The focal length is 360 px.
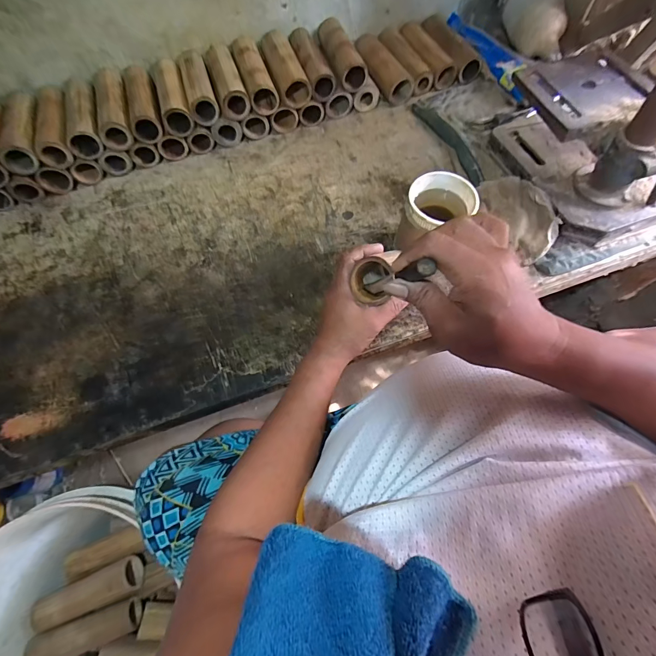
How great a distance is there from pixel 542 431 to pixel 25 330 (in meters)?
0.730

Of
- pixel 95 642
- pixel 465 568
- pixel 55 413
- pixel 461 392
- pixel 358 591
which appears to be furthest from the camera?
pixel 95 642

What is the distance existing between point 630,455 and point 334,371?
27.0 cm

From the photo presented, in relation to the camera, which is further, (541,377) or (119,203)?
(119,203)

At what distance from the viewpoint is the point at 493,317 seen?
0.242 m

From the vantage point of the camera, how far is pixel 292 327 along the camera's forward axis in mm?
560

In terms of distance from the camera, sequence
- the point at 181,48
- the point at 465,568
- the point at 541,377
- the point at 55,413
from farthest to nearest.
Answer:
the point at 181,48 > the point at 55,413 > the point at 541,377 > the point at 465,568

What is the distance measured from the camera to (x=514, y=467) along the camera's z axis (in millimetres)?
262

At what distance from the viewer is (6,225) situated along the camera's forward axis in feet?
2.226

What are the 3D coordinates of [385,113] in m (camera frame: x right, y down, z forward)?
(0.123, -0.456, 0.762)

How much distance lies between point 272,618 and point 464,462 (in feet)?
0.547

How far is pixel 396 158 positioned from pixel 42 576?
3.275 feet

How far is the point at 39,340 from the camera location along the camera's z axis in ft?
1.881

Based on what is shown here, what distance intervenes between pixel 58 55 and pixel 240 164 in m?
0.380

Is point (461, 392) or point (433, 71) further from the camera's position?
point (433, 71)

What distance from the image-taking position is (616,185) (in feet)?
1.736

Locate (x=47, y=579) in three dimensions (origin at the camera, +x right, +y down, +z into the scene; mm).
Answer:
(-499, 448, 637)

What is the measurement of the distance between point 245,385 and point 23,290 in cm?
43.9

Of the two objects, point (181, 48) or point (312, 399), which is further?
point (181, 48)

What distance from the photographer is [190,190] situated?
0.687 meters

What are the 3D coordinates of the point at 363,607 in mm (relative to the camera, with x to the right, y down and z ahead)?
(19, 151, 193)

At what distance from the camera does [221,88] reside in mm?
655

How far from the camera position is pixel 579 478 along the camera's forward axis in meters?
0.246
